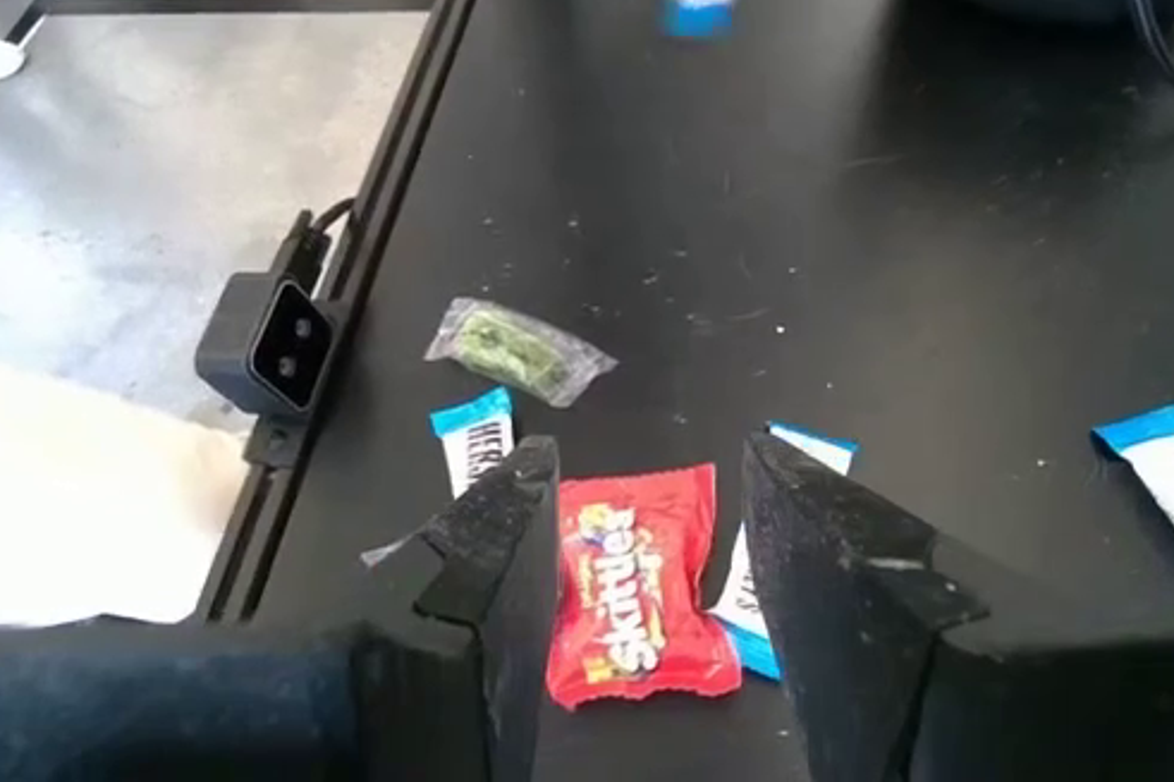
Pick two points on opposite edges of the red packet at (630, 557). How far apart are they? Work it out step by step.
Real size ≈ 7.4 cm
Edges: (622, 478), (646, 696)
Size in the image = √((646 − 622)² + (696 − 478)²) = 219 px
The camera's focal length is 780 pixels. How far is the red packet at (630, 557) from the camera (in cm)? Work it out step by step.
Depth = focal length × real size ÷ size in the image = 780 × 7.4 ÷ 219 = 26.4 cm
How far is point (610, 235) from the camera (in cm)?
35.0
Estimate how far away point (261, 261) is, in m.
1.376
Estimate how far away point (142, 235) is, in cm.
145.1
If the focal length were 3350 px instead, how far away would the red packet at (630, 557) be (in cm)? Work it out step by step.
Depth = focal length × real size ÷ size in the image = 3350 × 7.4 ÷ 219 = 113.2 cm
